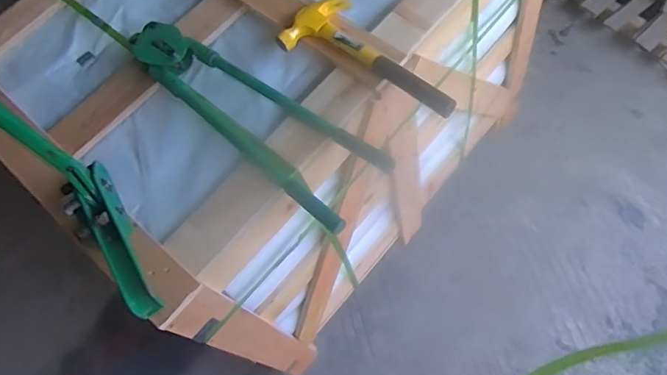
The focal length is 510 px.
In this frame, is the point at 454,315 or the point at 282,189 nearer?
the point at 282,189

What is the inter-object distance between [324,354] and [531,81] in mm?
1170

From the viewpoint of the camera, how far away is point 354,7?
93.4 centimetres

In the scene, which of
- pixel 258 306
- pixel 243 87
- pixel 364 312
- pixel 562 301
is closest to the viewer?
pixel 243 87

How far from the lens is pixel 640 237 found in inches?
55.62

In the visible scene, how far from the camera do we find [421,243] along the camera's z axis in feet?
5.003

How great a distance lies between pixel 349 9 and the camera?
93.3cm

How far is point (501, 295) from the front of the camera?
141.2cm

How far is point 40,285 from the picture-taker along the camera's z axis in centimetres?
184.0

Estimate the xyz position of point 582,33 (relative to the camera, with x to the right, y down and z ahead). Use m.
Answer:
(0.895, -0.553, 1.770)

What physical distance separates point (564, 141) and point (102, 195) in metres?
1.409

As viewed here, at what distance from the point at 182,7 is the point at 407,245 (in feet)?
2.913

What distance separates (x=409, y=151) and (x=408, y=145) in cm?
3.8

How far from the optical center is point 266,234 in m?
0.833

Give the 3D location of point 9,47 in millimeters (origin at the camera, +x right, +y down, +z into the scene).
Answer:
(-636, -275, 1060)

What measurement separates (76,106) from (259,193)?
0.430m

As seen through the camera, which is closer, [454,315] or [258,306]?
[258,306]

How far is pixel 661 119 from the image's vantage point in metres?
1.571

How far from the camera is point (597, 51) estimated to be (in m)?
1.740

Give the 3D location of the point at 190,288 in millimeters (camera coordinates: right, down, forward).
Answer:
(-199, 143, 729)

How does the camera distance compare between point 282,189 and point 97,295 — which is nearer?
point 282,189

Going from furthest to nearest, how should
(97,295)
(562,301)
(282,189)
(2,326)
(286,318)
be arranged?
(2,326) > (97,295) > (562,301) > (286,318) > (282,189)

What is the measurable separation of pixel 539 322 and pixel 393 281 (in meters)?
0.426
